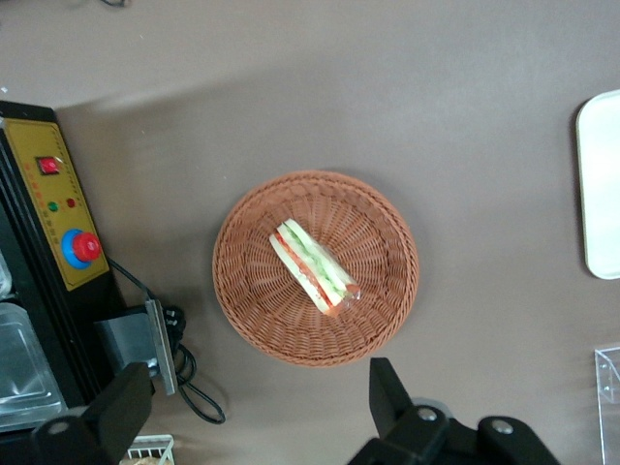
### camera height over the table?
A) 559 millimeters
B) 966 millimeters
A

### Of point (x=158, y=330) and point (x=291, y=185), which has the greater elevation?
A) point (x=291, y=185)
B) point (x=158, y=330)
B

